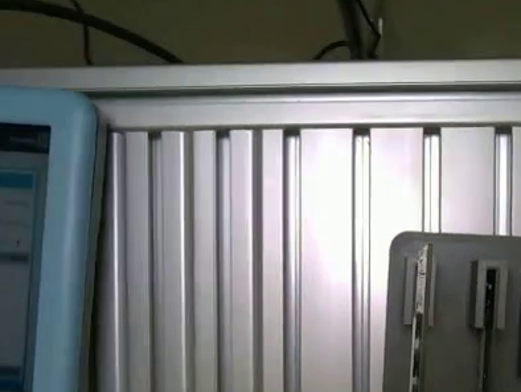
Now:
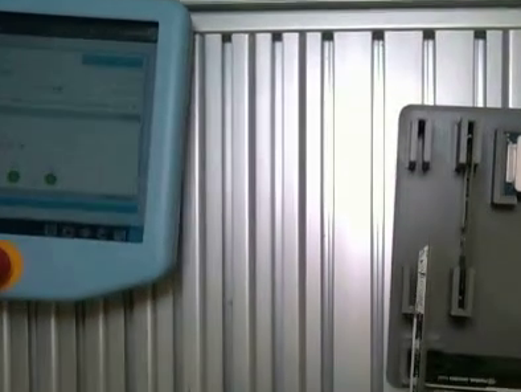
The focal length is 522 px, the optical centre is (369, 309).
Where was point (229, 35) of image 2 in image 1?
[158, 132]
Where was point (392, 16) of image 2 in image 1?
[380, 106]
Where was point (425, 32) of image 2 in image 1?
[426, 128]
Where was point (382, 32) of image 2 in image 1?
[367, 128]
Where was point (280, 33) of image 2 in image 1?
[227, 130]
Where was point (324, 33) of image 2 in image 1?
[287, 129]
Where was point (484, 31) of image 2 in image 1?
[509, 127]
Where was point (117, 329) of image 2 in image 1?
out of view
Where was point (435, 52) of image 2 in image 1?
[441, 155]
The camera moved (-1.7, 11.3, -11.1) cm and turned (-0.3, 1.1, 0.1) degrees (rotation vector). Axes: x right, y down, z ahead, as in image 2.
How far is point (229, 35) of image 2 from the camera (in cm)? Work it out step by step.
Match in image 1: (158, 132)
Lens distortion: small
Without the rotation = (158, 132) rotated by (0.3, -1.1, -0.1) degrees = (146, 128)
Shift in y = 128 − 35 = 93 px
Pixels from centre = 128 − 309 = -181 px
Depth = (focal length × move down − pixels from centre × move ahead) / shift = (522 × 11.3 − (-181) × (-11.1)) / 93 = (5898.6 − 2009.1) / 93 = 3889.5 / 93 = 41.8 cm
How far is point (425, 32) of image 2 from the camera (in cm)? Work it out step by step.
Match in image 1: (426, 128)
Lens distortion: small
Without the rotation = (426, 128) rotated by (0.3, -1.1, -0.1) degrees = (416, 125)
Shift in y = 125 − 32 = 93 px
Pixels from centre = 125 − 309 = -184 px
Depth = (focal length × move down − pixels from centre × move ahead) / shift = (522 × 11.3 − (-184) × (-11.1)) / 93 = (5898.6 − 2042.4) / 93 = 3856.2 / 93 = 41.5 cm
